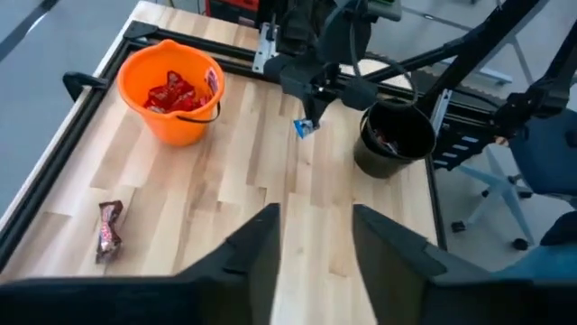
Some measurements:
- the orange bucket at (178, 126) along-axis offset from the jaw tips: 0.386 meters.
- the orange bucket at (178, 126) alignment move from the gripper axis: Left by 0.200 meters / down by 0.051 meters.
